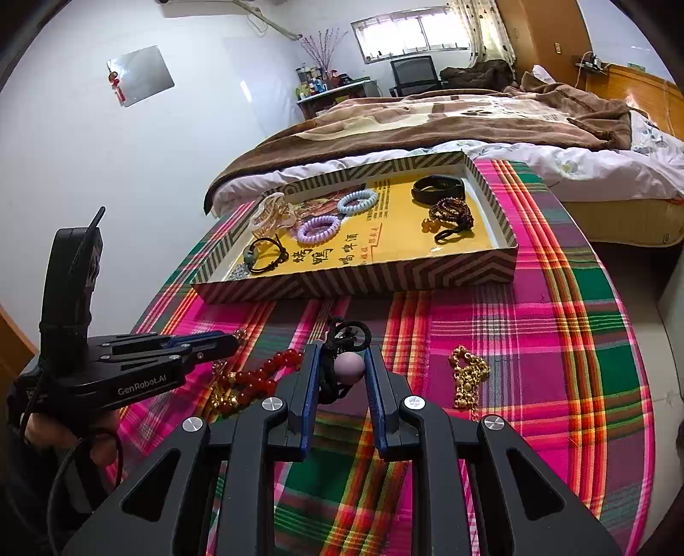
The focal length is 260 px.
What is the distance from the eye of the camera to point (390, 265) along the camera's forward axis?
0.610 feet

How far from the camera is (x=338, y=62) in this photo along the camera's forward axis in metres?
2.039

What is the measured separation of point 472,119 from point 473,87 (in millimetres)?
1441

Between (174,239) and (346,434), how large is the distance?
5.017 feet

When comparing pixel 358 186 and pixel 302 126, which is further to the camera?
pixel 302 126

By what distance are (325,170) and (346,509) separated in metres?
0.732

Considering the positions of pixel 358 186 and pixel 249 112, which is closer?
pixel 358 186

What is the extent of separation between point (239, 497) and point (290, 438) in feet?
0.086

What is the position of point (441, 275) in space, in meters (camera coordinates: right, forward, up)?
(0.075, 0.184, 0.009)

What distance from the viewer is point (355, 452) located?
13.0 cm

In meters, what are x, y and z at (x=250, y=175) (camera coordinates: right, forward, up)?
(-0.305, 0.803, 0.380)

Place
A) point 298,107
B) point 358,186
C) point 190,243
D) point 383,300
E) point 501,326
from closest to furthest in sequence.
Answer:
1. point 501,326
2. point 383,300
3. point 358,186
4. point 190,243
5. point 298,107

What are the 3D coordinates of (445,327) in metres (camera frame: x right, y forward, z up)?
(0.073, 0.171, -0.028)

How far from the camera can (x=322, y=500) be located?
4.42 inches

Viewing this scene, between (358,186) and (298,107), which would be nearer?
(358,186)

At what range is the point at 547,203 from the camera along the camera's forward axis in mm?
223

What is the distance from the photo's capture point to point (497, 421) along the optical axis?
0.060 meters

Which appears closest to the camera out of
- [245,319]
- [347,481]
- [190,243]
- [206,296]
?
[347,481]

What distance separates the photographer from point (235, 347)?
19.8 centimetres

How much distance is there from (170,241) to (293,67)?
2.258 meters

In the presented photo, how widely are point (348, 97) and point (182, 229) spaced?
6.566 feet

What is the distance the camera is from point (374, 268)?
0.191 metres

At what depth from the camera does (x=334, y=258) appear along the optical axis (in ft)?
0.866
